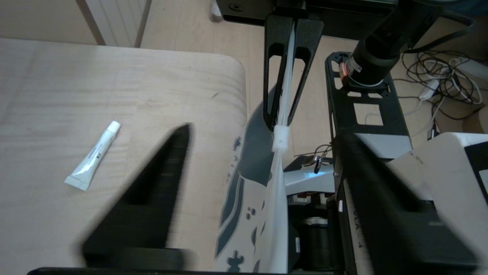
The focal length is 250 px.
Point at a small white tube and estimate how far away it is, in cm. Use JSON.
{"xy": [92, 155], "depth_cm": 24.3}
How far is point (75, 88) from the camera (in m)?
0.285
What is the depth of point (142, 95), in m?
0.292
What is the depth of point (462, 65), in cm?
149.8
